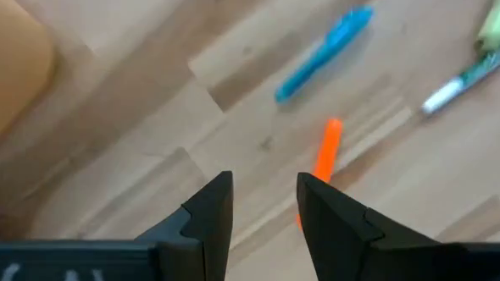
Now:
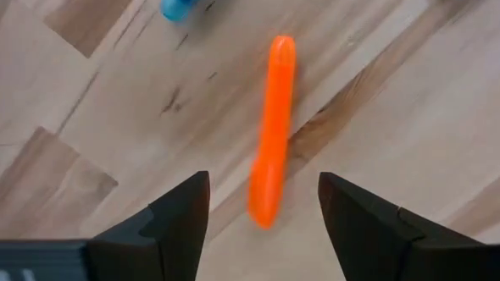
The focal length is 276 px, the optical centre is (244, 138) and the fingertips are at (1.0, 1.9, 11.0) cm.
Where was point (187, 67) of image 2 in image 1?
[279, 125]
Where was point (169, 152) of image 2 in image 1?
[256, 174]
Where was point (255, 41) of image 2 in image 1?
[320, 118]
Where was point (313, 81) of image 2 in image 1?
[347, 145]
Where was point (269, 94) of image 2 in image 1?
[324, 148]
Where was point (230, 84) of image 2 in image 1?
[302, 138]
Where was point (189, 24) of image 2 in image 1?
[285, 104]
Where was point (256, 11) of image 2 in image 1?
[322, 103]
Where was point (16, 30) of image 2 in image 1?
[188, 92]
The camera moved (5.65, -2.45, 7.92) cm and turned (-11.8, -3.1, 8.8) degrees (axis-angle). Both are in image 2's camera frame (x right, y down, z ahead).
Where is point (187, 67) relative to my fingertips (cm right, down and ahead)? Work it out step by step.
In image 1: (279, 125)
Lens distortion: small
Corrected for the turn = (279, 125) rotated by (11.8, 3.1, -8.8) degrees = (289, 60)
Shift in x = 289 − 187 = 102 px
Pixels from centre = 289 − 244 = 45 px
Depth = (focal length × move right − pixels from centre × move ahead) ÷ shift = (276 × 5.65 − 45 × 7.92) ÷ 102 = (1559.4 − 356.4) ÷ 102 = 1203 ÷ 102 = 11.8 cm
Right of the camera = (x − centre x) × depth ÷ focal length = (187 − 244) × 11.8 ÷ 276 = -2.4 cm
Down from the camera = (y − centre y) × depth ÷ focal length = (67 − 138) × 11.8 ÷ 276 = -3.0 cm
From the fingertips = (right, down, depth) − fingertips = (-2.4, -3.0, 11.8) − (1.0, 1.9, 11.0) = (-3.4, -4.9, 0.8) cm
Between the fingers? no
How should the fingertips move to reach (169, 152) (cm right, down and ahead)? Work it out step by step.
In image 1: (256, 174)
Lens distortion: small
Corrected for the turn = (256, 174) rotated by (11.8, 3.1, -8.8) degrees = (272, 114)
Shift in x = 272 − 169 = 103 px
Pixels from centre = 272 − 244 = 28 px
Depth = (focal length × move right − pixels from centre × move ahead) ÷ shift = (276 × 5.65 − 28 × 7.92) ÷ 103 = (1559.4 − 221.76) ÷ 103 = 1337.64 ÷ 103 = 13.0 cm
Right of the camera = (x − centre x) × depth ÷ focal length = (169 − 244) × 13.0 ÷ 276 = -3.5 cm
Down from the camera = (y − centre y) × depth ÷ focal length = (152 − 138) × 13.0 ÷ 276 = 0.7 cm
From the fingertips = (right, down, depth) − fingertips = (-3.5, 0.7, 13.0) − (1.0, 1.9, 11.0) = (-4.5, -1.2, 2.0) cm
Between the fingers? no
